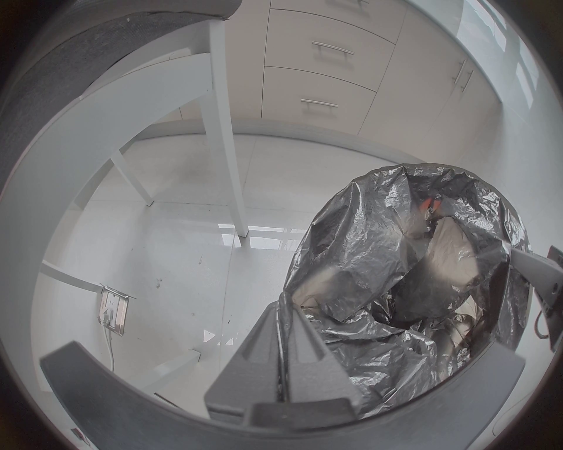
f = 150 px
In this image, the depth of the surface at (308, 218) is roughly 48cm.
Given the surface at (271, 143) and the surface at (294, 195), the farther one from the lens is the surface at (271, 143).
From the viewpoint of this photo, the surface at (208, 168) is 55cm away.
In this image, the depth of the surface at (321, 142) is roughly 73cm.
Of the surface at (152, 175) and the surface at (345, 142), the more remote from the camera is the surface at (345, 142).
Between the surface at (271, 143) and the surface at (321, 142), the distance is 27cm.
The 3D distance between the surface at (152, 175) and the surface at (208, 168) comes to 26cm.
